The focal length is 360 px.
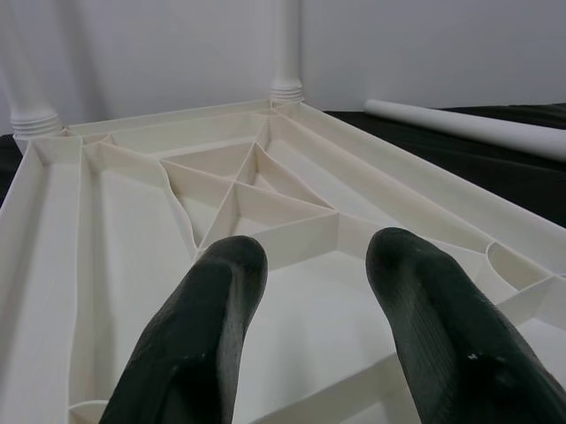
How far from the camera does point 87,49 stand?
18.70 inches

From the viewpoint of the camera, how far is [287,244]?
265 mm

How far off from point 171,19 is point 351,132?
294 mm

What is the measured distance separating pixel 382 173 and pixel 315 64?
294 millimetres

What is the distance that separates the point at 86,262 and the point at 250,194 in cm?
13.2

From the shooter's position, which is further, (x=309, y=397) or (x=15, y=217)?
(x=15, y=217)

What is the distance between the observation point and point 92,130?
42.7 cm

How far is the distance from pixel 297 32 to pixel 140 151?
284mm

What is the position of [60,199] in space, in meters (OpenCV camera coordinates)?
(-0.210, -0.012, 0.318)

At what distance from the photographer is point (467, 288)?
6.7 cm

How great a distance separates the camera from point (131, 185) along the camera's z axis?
352 millimetres

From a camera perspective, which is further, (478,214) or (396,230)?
(478,214)

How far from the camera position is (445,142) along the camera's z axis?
0.464 m

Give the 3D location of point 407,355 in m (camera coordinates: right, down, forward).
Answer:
(0.026, 0.033, 0.080)

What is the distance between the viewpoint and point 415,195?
303mm

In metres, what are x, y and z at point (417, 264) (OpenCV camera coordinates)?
(0.027, 0.011, 0.077)

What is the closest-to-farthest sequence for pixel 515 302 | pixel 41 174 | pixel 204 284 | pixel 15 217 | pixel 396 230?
pixel 204 284
pixel 396 230
pixel 515 302
pixel 15 217
pixel 41 174

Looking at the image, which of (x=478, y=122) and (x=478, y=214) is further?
(x=478, y=122)

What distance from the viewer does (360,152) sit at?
393 millimetres

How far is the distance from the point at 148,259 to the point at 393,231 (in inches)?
8.12

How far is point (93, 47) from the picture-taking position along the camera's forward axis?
1.558 feet

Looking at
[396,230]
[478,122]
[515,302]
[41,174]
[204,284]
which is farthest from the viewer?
[478,122]

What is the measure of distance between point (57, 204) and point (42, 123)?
14.9 centimetres
